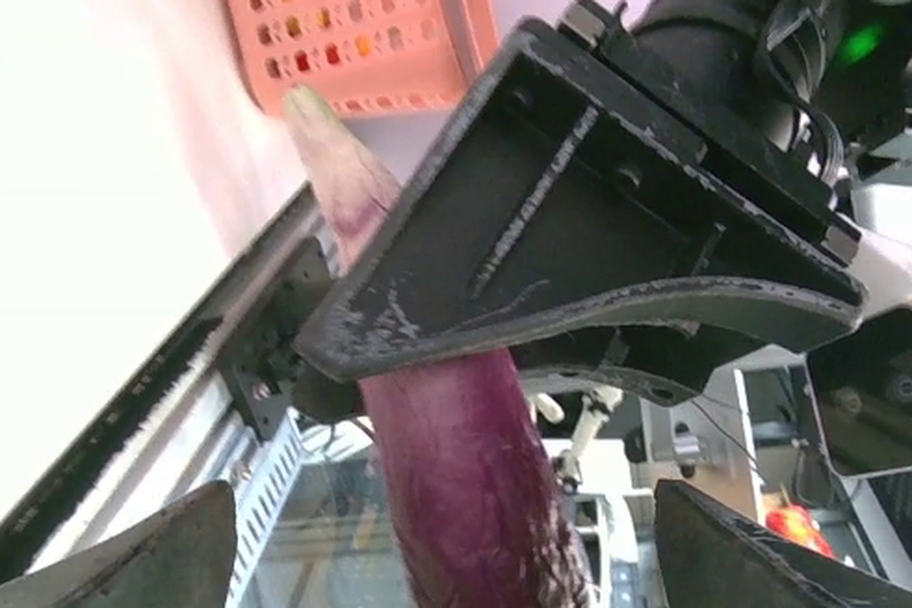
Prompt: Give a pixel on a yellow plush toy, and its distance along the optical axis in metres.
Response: I can't spot any yellow plush toy.

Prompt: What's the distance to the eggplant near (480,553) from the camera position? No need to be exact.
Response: 0.15 m.

